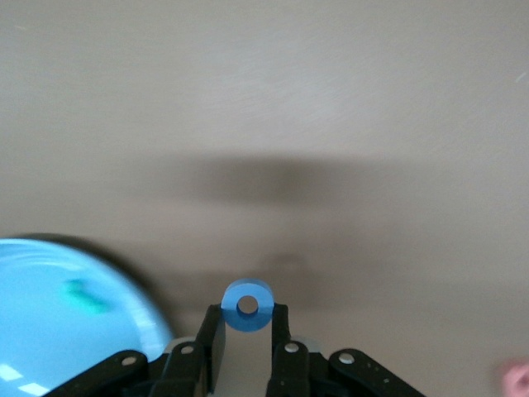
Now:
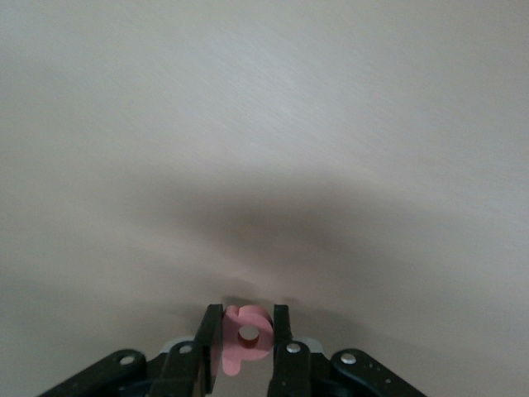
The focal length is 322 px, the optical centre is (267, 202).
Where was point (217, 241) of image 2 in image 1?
[449, 296]
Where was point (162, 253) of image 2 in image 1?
[408, 315]
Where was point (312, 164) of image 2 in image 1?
[515, 224]
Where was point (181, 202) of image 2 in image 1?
[418, 275]
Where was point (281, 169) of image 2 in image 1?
[491, 233]
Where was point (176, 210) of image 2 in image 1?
[415, 282]
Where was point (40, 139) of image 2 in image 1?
[301, 258]
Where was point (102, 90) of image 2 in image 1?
[345, 212]
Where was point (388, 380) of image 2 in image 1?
on the gripper
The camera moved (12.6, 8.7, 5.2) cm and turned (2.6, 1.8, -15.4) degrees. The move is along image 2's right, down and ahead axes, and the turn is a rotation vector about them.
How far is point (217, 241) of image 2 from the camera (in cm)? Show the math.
Same point in image 1: (449, 296)
Lens distortion: small
With the camera's turn undone = (449, 296) rotated by (-2.6, -1.8, 15.4) degrees = (406, 354)
Parallax in x = 406 - 217 = 189 px
Pixels from centre = 406 - 267 = 139 px
Depth = (focal length · move right - pixels from centre · move ahead) / parallax = (322 · 12.6 - 139 · 5.2) / 189 = (4057.2 - 722.8) / 189 = 3334.4 / 189 = 17.6 cm
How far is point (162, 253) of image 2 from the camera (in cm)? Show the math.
Same point in image 1: (408, 315)
Lens distortion: small
With the camera's turn undone = (408, 315) rotated by (-2.6, -1.8, 15.4) degrees = (362, 363)
Parallax in x = 362 - 162 = 200 px
Pixels from centre = 362 - 267 = 95 px
Depth = (focal length · move right - pixels from centre · move ahead) / parallax = (322 · 12.6 - 95 · 5.2) / 200 = (4057.2 - 494) / 200 = 3563.2 / 200 = 17.8 cm
